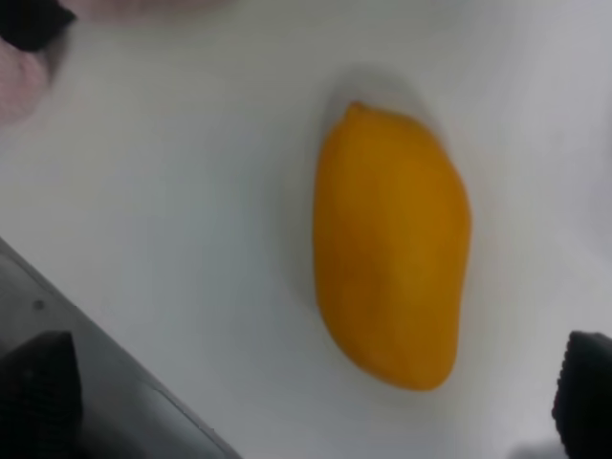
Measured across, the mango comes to 69 millimeters.
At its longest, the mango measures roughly 126 millimeters.
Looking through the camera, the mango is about 231 millimeters away.
